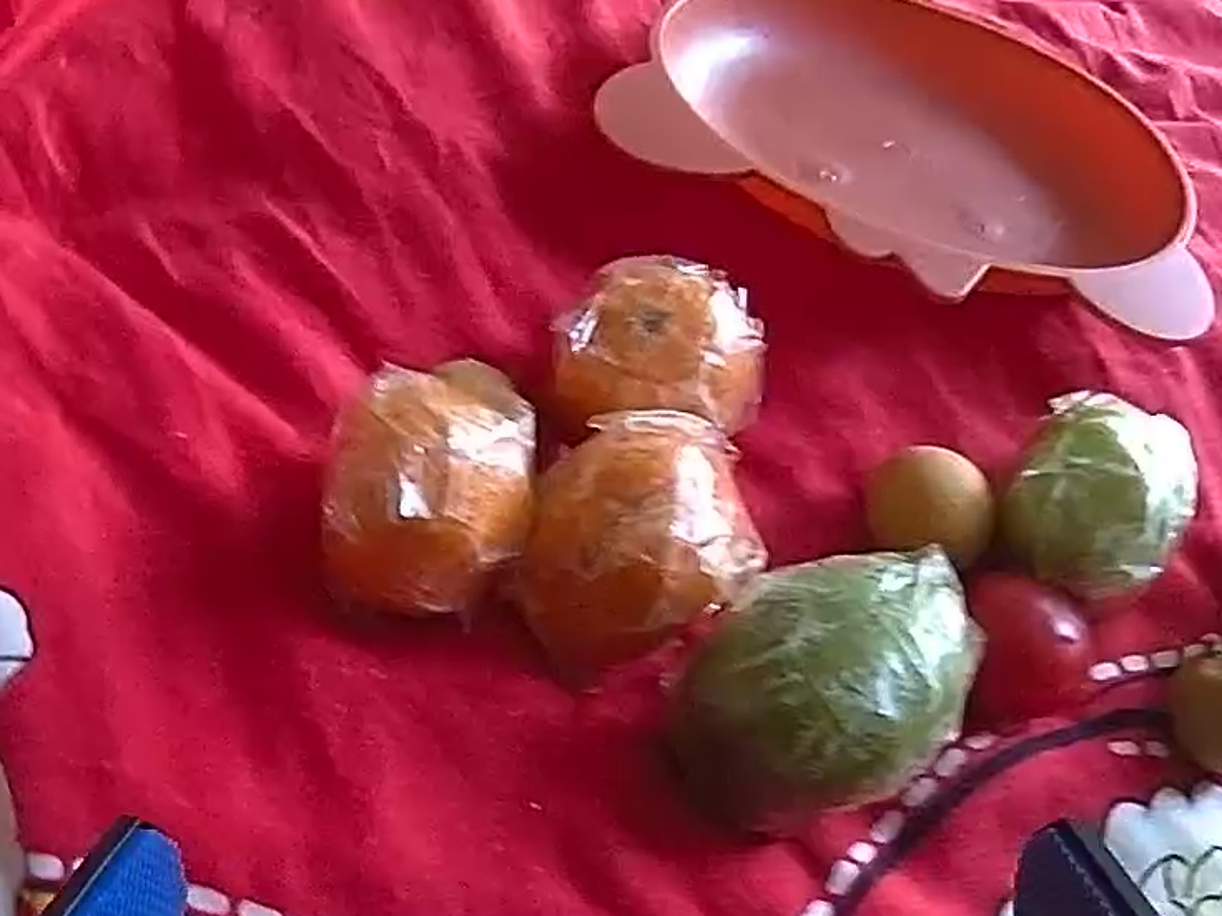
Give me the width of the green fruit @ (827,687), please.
1.5 inches
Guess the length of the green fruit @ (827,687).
2.1 inches
